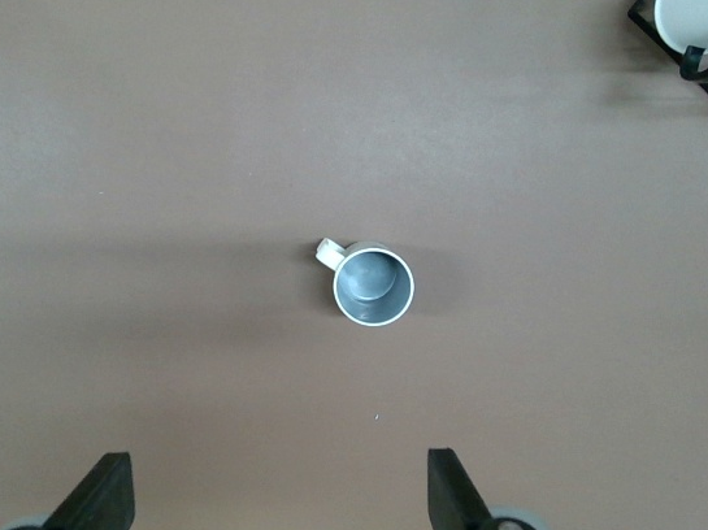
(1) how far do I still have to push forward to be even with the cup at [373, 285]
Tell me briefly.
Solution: The along-axis distance from the fingertips to the cup at [373, 285] works out to 43.8cm.
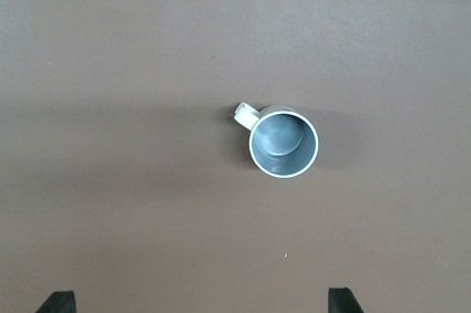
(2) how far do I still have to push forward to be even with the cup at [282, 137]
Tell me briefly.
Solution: The along-axis distance from the fingertips to the cup at [282, 137] works out to 43.6cm.
